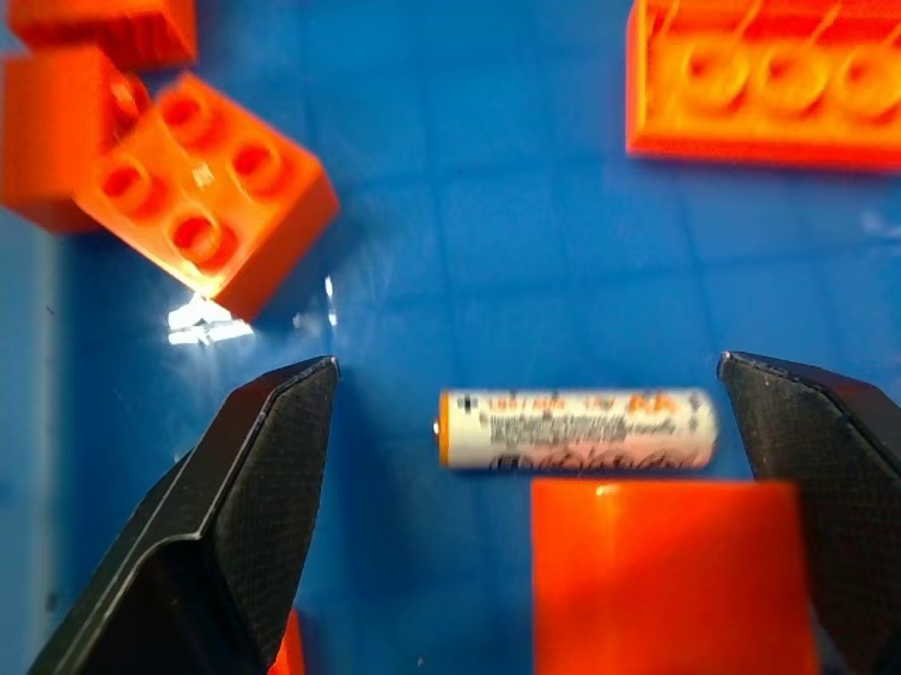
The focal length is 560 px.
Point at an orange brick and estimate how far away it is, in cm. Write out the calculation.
Pixel: (211, 193)
Edge pixels: (160, 266), (261, 124)
Size in pixels = √((261 − 160)² + (266 − 124)²) = 174 px
Real size ≈ 3.1 cm
Distance from the camera = focal length × real size ÷ size in pixels = 560 × 3.1 ÷ 174 = 10.0 cm
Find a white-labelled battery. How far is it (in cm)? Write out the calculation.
Pixel: (662, 428)
Edge pixels: (435, 430), (717, 429)
Size in pixels = √((717 − 435)² + (430 − 429)²) = 282 px
Real size ≈ 5.0 cm
Distance from the camera = focal length × real size ÷ size in pixels = 560 × 5.0 ÷ 282 = 9.9 cm
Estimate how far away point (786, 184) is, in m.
0.12
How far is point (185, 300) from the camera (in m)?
0.11
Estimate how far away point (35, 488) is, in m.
0.10
